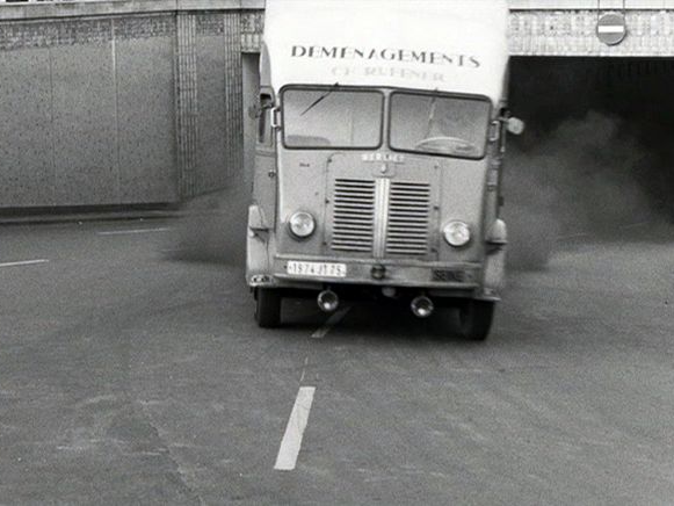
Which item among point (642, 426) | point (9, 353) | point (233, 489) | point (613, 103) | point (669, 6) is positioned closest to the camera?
point (233, 489)

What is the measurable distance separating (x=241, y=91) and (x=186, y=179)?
2333mm

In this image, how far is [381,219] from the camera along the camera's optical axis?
13.6m

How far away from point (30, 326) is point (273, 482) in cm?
649

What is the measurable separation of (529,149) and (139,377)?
23636mm

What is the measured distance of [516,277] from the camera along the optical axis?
20.4 meters

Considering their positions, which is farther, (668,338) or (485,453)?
(668,338)

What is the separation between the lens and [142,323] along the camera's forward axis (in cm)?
1455

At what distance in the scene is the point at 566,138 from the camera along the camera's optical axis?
34947 millimetres

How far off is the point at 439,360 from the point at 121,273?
6961 millimetres

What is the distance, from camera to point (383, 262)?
1358 centimetres

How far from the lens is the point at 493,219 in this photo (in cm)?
1408

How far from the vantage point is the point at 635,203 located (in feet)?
111

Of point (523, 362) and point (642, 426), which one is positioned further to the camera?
point (523, 362)

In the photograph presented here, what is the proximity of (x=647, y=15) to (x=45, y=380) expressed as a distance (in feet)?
66.0

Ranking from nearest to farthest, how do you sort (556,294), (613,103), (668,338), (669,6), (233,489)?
(233,489)
(668,338)
(556,294)
(669,6)
(613,103)

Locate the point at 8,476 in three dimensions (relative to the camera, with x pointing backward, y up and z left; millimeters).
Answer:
(-8304, -1189, 1748)

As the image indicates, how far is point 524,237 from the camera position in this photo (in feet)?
75.6

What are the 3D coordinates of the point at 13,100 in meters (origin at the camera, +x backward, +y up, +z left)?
(-28.86, 2.82, 5.99)

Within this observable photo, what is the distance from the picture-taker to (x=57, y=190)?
29873mm

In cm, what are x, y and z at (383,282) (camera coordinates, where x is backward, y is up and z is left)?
(-1356, -26, -40)

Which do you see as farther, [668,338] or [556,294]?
[556,294]

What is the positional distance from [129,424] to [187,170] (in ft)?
73.7
